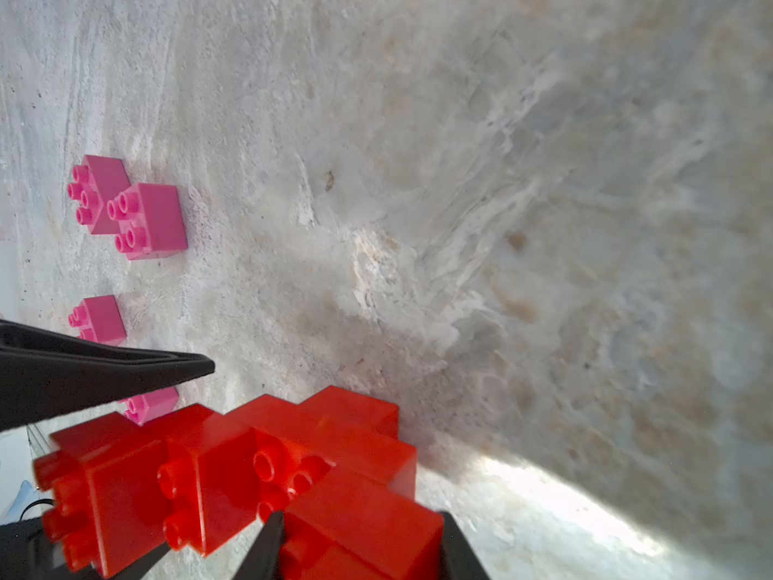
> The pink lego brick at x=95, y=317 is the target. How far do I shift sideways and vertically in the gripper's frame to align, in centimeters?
left by 19.6, down by 2.6
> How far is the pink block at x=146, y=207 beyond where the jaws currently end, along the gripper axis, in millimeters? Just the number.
123
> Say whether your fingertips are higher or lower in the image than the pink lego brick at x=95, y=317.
lower
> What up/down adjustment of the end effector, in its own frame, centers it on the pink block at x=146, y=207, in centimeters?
up by 5.3
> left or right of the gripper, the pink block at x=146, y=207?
left
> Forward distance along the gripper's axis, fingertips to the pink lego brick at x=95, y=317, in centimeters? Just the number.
17.0
